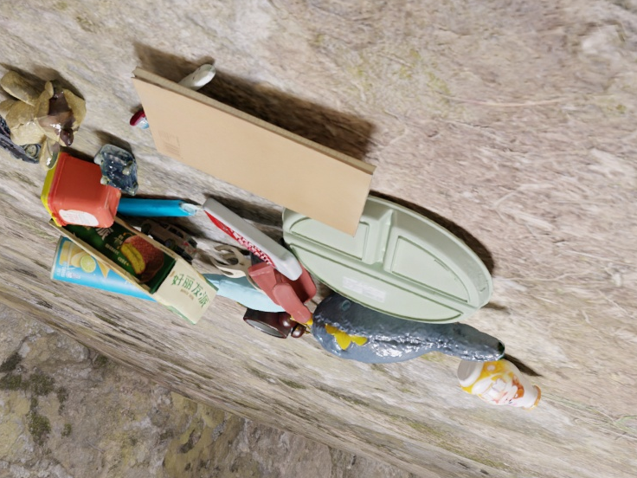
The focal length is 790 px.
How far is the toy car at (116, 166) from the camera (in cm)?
89.5
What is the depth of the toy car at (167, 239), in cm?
109.0
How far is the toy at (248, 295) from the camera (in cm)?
114.2
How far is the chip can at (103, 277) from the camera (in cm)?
123.4
